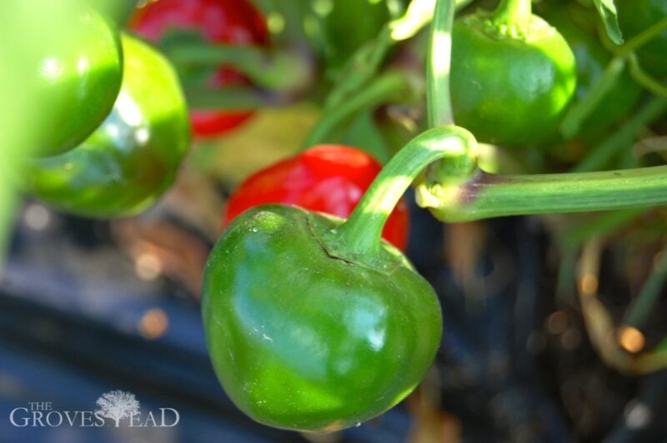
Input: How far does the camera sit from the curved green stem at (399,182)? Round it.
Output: I'd say 8 in.
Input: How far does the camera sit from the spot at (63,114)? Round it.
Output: I'd say 8 in.
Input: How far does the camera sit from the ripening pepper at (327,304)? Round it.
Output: I'd say 8 in.
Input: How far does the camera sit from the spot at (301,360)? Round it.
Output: I'd say 8 in.
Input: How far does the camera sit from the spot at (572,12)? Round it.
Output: I'd say 10 in.
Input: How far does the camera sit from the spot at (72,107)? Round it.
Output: I'd say 8 in.
